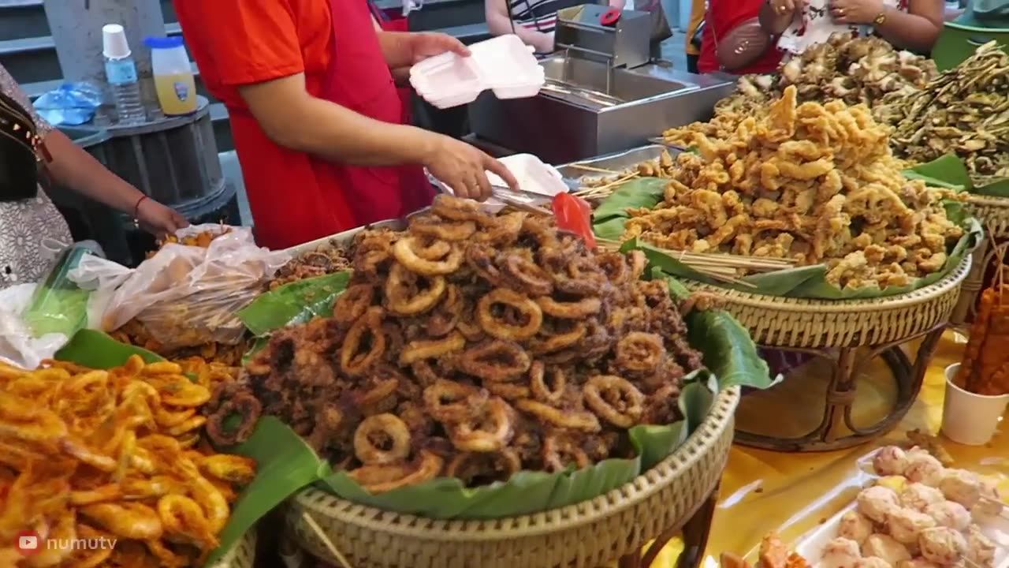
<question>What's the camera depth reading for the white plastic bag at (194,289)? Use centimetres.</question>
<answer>137 cm</answer>
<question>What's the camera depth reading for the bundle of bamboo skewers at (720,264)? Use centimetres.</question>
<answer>142 cm</answer>
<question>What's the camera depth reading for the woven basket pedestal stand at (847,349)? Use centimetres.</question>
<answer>139 cm</answer>
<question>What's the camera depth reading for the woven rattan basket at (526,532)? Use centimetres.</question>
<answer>101 cm</answer>
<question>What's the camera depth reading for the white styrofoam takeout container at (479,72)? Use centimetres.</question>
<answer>195 cm</answer>
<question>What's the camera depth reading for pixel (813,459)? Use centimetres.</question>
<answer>145 cm</answer>
